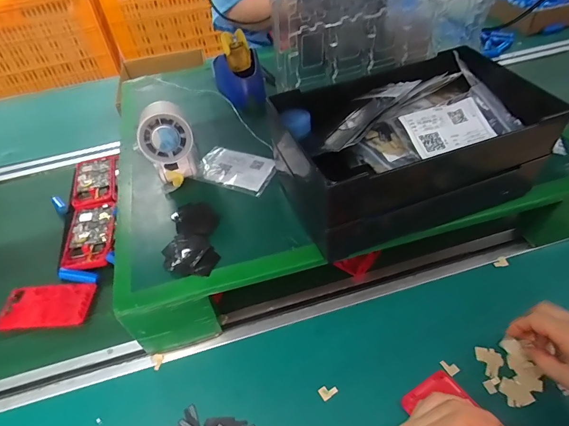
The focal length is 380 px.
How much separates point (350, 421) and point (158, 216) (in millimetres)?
316

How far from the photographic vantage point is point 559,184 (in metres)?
0.452

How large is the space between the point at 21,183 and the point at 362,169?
64.9 centimetres

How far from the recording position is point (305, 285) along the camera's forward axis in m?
0.505

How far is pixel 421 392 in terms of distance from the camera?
39.7 centimetres

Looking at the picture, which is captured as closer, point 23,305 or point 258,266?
point 258,266

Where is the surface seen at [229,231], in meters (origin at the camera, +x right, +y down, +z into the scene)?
(-0.064, 0.022, 0.442)

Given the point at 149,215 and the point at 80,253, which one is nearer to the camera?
the point at 149,215

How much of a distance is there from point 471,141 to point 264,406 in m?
0.343

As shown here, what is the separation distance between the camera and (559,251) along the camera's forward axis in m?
0.496

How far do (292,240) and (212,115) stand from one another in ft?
0.986

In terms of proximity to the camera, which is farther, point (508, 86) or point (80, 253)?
point (80, 253)

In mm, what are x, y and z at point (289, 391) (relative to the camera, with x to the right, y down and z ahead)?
(5, 194, 410)

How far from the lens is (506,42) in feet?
3.130

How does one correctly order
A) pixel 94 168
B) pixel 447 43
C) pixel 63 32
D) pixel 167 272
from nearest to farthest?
1. pixel 167 272
2. pixel 447 43
3. pixel 94 168
4. pixel 63 32

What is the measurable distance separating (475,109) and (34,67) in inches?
70.22

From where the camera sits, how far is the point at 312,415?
39.4 cm

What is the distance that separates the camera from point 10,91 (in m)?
1.597

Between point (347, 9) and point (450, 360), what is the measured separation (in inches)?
15.23

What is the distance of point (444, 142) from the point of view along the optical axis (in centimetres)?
36.5

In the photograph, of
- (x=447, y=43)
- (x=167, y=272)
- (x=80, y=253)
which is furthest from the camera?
(x=80, y=253)

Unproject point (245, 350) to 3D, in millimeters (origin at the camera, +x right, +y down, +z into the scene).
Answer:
(-46, 161, 443)

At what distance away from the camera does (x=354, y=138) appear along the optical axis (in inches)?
14.68
